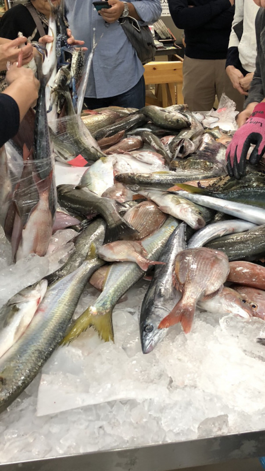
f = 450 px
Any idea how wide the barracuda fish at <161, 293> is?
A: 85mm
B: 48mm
A
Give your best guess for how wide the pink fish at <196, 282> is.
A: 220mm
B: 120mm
B
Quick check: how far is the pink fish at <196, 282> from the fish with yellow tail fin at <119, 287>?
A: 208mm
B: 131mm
A
